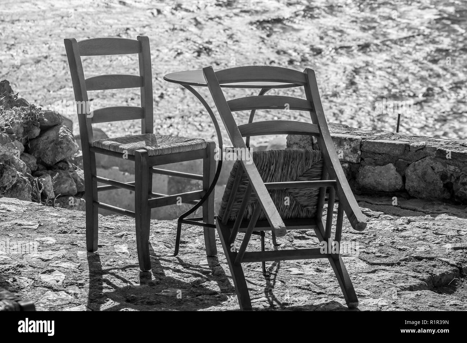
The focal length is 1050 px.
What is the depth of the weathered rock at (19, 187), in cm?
652.0
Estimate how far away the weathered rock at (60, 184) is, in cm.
734.0
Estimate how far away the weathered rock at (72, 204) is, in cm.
730.1
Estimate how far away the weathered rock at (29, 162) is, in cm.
718.0
